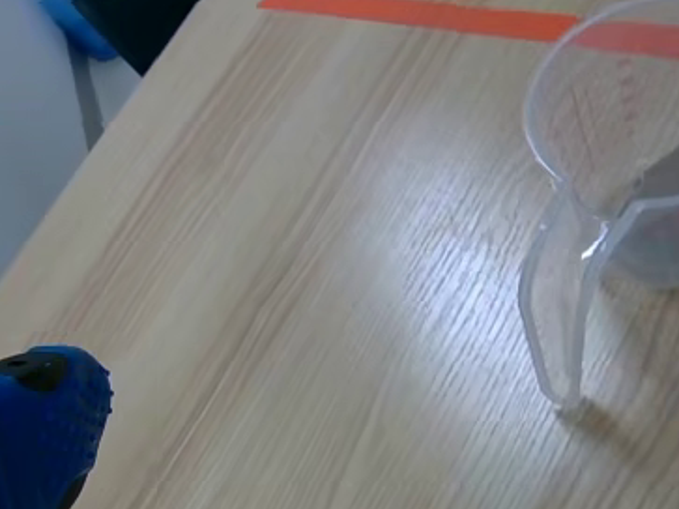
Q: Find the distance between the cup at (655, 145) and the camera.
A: 34.3 centimetres
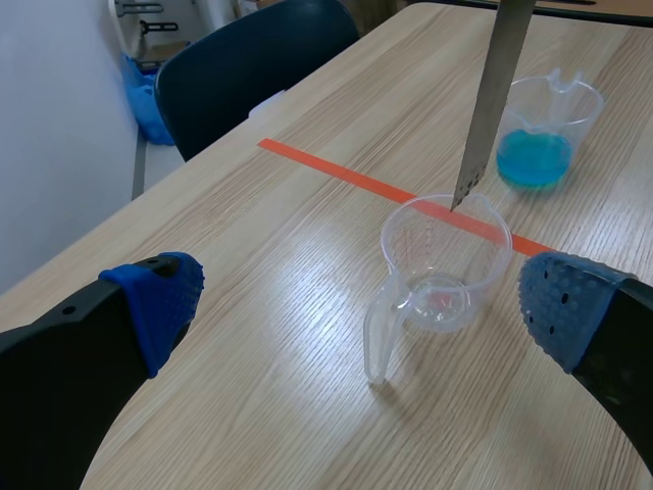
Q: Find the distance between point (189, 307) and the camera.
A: 10.5 centimetres
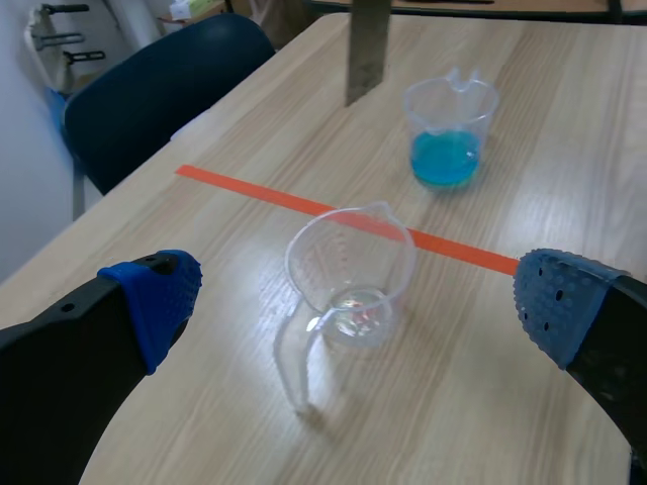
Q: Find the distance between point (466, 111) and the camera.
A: 44.2 centimetres
